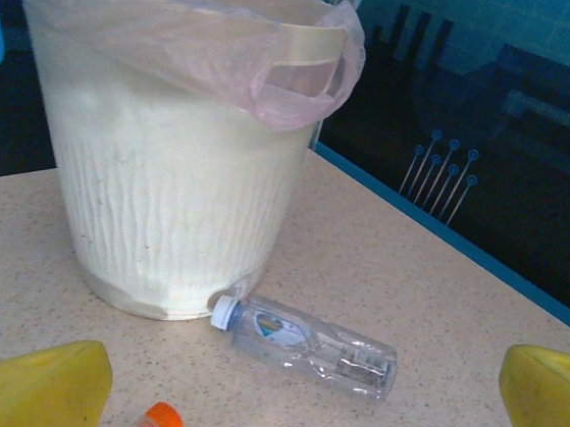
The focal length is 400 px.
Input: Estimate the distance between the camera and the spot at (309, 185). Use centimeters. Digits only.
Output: 70.0
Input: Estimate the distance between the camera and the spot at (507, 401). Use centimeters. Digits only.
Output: 8.8
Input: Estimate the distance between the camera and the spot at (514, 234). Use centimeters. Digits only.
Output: 62.1
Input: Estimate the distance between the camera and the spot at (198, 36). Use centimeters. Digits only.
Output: 23.0
